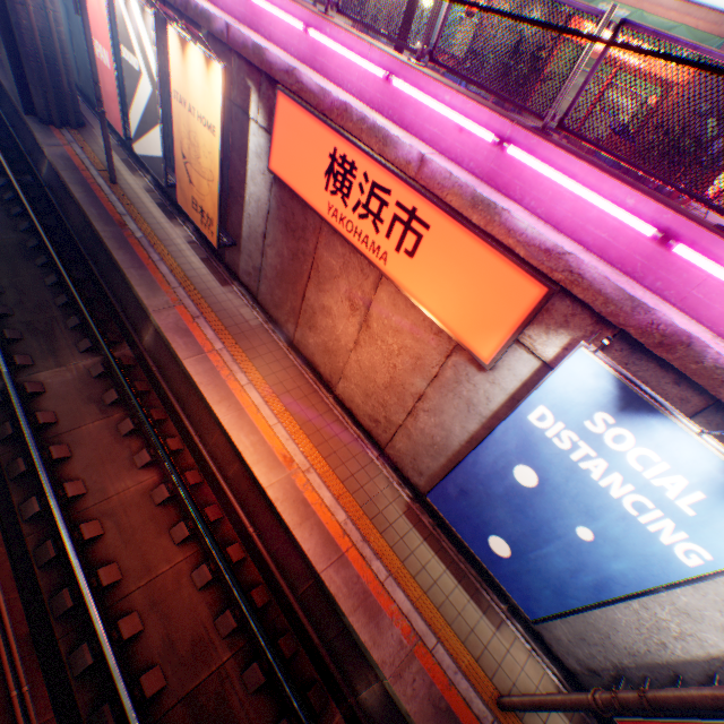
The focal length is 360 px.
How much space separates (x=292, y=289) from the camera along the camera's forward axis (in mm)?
9539

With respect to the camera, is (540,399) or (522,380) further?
(522,380)

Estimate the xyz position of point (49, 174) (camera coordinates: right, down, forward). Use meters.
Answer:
(-12.16, -7.28, 14.07)

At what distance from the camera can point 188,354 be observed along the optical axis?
30.8 ft

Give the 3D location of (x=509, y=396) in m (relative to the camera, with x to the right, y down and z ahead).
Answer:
(2.41, 0.56, 5.90)

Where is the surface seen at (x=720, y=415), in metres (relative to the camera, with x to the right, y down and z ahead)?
(3.97, 0.60, 4.02)

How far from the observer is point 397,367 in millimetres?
7582

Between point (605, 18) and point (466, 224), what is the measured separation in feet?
8.39

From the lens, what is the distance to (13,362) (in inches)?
353

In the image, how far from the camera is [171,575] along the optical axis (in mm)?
7234

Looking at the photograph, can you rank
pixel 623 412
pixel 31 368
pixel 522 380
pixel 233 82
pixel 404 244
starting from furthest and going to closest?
pixel 31 368 → pixel 233 82 → pixel 404 244 → pixel 522 380 → pixel 623 412

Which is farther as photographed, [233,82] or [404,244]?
[233,82]

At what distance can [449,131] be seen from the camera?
5.54 m

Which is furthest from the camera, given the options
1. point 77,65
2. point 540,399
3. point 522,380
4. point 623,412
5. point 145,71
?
point 77,65

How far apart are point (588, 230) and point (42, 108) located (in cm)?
2028

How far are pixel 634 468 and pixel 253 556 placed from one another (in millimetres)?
7430

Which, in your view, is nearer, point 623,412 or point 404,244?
point 623,412

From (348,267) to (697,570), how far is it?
22.9ft

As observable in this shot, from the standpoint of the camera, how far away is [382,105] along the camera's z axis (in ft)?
20.4

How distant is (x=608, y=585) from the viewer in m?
4.96

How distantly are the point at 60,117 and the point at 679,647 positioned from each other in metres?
24.1

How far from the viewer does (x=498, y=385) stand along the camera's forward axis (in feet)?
19.6

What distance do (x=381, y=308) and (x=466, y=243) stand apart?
237cm
